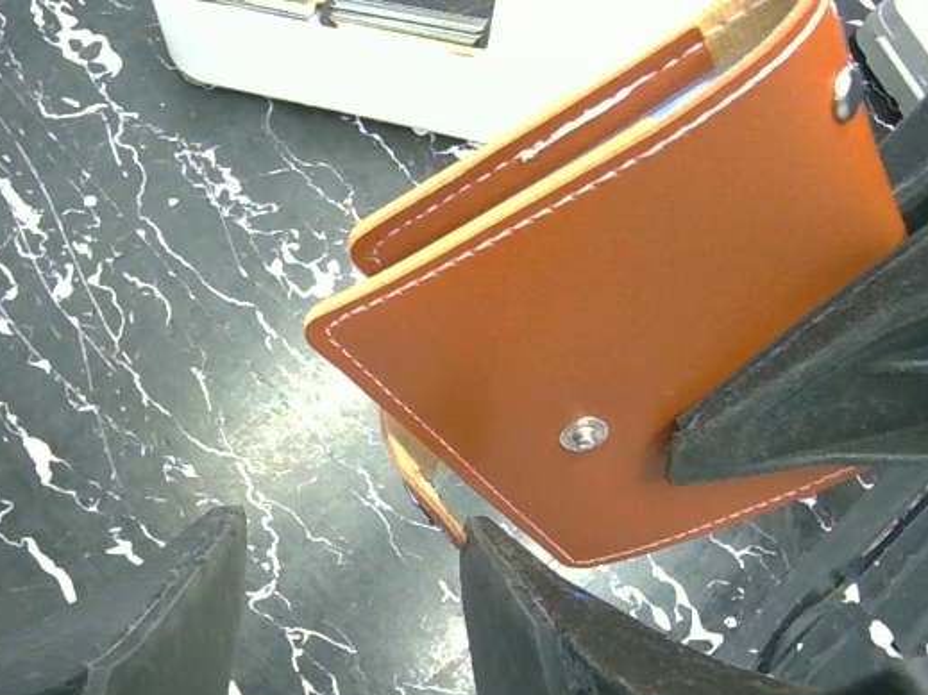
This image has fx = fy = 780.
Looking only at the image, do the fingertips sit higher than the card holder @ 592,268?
No.
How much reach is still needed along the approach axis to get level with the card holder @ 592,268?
0.007 m.
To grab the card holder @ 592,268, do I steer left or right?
Right.
